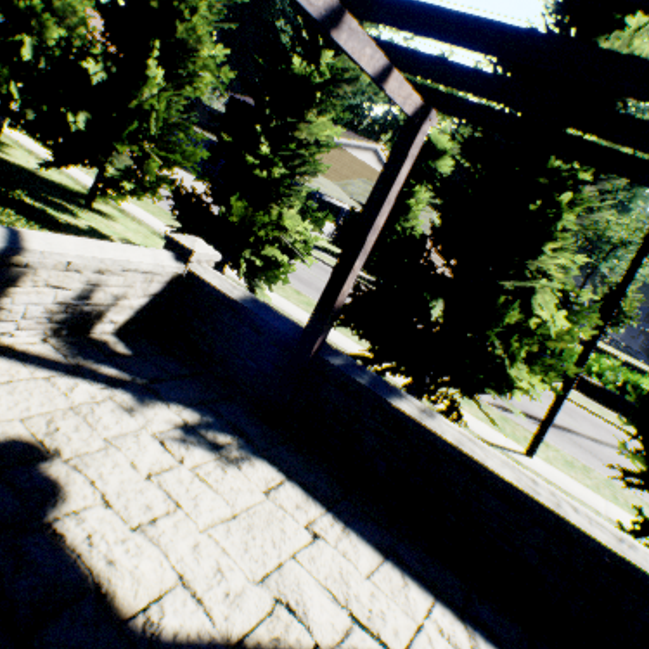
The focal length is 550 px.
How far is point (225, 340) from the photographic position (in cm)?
536

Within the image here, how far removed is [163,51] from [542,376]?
12.6m

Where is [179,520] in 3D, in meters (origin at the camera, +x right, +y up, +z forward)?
(-0.86, -1.12, 3.38)

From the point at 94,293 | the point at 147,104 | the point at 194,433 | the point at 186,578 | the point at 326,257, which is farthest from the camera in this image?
the point at 326,257

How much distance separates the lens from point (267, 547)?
355cm

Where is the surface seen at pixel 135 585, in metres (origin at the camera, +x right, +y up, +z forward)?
(-0.91, -1.24, 2.83)

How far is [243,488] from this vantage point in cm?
398

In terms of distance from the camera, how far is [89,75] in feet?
46.3

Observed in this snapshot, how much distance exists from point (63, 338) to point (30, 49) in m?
16.0

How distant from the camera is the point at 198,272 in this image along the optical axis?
5.49 metres

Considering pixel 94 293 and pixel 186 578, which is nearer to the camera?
pixel 186 578

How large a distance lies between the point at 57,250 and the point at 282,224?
8.98 meters

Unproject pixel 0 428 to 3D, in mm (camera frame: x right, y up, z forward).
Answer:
(-1927, -602, 3335)

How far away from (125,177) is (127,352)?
10738 millimetres

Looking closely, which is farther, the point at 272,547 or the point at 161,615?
the point at 272,547

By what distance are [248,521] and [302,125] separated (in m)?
10.7

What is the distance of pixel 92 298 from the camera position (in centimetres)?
476

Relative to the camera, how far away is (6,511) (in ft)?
9.28

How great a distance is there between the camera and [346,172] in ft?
160

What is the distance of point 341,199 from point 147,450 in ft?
125

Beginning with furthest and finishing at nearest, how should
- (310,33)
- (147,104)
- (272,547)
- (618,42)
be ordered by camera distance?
1. (147,104)
2. (310,33)
3. (618,42)
4. (272,547)

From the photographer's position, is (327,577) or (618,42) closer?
(327,577)

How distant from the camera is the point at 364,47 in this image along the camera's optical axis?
320 centimetres
